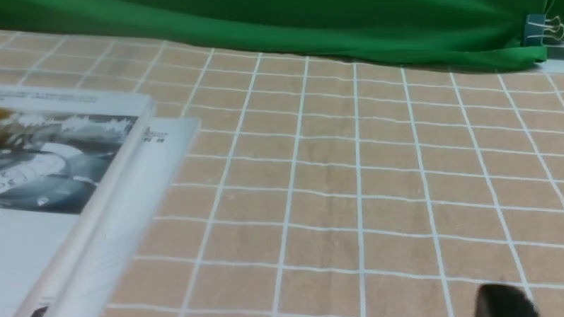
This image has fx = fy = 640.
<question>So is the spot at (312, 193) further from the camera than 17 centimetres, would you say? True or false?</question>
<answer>True.</answer>
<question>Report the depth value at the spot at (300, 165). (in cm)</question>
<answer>42.1 centimetres.</answer>
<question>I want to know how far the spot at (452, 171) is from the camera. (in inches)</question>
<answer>16.3 inches.</answer>
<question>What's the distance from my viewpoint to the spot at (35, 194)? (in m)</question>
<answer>0.359 metres.</answer>
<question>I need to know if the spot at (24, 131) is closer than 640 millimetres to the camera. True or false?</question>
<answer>True.</answer>
